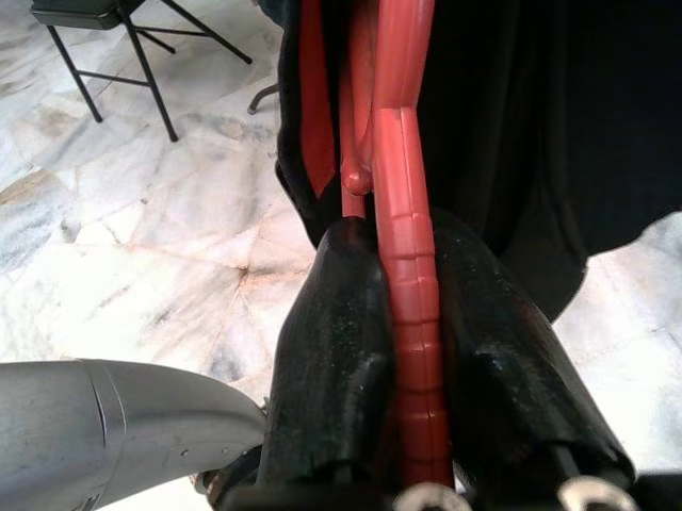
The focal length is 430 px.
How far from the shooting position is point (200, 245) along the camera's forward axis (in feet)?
3.395

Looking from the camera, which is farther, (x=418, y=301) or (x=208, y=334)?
(x=208, y=334)

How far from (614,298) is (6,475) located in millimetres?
901

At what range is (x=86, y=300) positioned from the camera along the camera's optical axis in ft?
3.282

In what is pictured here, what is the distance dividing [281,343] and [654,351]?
0.883 metres

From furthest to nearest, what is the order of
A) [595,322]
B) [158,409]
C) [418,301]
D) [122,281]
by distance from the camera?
[122,281]
[595,322]
[158,409]
[418,301]

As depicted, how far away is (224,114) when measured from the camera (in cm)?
131.6

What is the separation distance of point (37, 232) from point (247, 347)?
0.750 m

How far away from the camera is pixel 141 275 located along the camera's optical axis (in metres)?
1.015

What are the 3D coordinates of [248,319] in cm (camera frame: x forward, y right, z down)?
(90.4, -19.8, 14.6)

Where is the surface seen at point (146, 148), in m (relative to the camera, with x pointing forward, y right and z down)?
(1.290, -0.594, -0.310)

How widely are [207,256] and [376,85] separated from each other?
998 millimetres

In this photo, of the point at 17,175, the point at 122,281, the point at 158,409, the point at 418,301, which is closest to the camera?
the point at 418,301

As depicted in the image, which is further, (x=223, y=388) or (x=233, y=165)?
(x=233, y=165)

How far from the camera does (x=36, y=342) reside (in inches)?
37.70

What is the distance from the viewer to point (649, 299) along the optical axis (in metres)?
0.786

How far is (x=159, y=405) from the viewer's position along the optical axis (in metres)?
0.284

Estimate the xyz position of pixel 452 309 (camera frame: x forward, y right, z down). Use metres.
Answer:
(0.060, 0.015, 0.008)

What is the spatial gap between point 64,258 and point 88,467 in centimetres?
103.4

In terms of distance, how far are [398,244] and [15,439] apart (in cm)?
24.2

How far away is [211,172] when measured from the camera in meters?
1.173

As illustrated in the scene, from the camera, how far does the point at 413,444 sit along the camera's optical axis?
0.061m

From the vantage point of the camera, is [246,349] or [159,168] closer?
[246,349]
